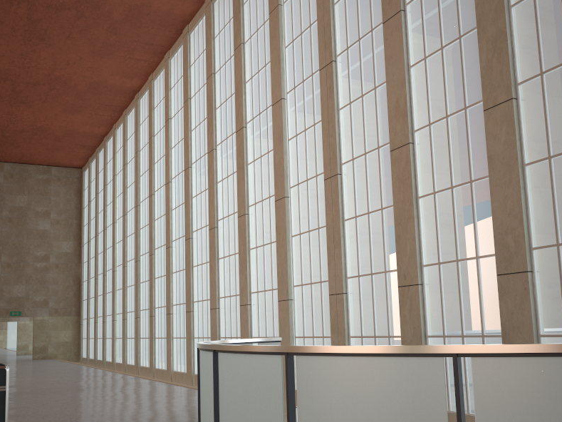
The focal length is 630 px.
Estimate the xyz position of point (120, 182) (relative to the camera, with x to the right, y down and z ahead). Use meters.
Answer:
(-11.48, -2.04, 44.92)

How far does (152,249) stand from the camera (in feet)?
118

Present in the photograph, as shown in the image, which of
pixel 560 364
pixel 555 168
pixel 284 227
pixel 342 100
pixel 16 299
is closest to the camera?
pixel 560 364

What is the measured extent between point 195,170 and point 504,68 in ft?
63.7

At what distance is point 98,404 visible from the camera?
1782 cm

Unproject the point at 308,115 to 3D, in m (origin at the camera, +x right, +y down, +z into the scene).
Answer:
(0.88, -3.10, 20.77)

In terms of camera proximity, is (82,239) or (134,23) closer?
(134,23)

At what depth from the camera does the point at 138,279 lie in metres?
38.6

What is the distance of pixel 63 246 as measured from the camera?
56.7 meters

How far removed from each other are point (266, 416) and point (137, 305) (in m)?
31.5

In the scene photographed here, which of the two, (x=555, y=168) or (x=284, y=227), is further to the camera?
(x=284, y=227)

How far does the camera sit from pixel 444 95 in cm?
1495

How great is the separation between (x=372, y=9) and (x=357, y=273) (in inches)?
289

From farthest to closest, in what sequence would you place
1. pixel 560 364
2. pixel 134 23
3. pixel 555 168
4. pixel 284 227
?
pixel 134 23 > pixel 284 227 > pixel 555 168 > pixel 560 364

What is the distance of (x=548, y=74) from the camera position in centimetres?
1234

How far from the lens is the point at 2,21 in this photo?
31175 millimetres

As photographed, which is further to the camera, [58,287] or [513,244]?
[58,287]

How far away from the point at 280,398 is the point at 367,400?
152 centimetres

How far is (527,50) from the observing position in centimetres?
1283

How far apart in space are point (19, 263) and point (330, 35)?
4400 cm

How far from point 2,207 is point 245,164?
38.0m

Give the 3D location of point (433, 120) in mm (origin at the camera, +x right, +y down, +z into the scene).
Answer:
(3638, -2161, 15228)

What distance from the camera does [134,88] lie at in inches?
1584
